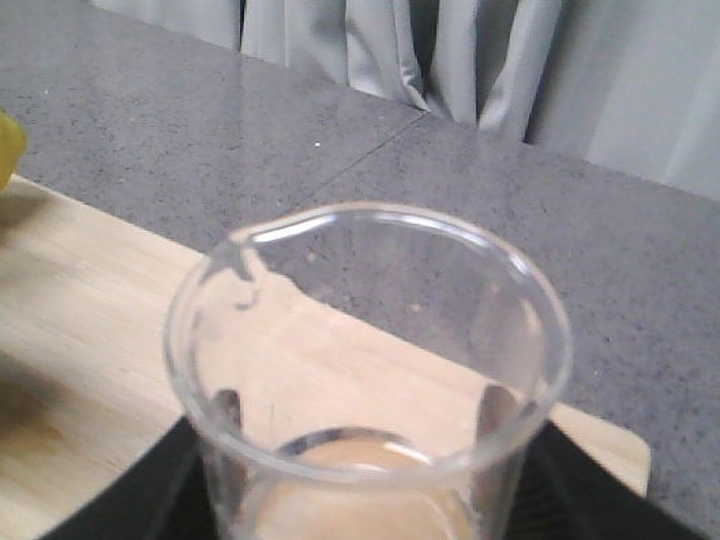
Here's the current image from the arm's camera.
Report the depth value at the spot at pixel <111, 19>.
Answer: 0.662 m from the camera.
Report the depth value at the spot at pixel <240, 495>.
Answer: 0.086 m from the camera.
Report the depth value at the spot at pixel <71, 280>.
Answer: 0.284 m from the camera.
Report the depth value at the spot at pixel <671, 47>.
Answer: 0.491 m from the camera.
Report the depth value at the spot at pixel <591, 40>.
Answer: 0.521 m from the camera.
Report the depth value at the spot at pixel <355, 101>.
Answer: 0.572 m from the camera.
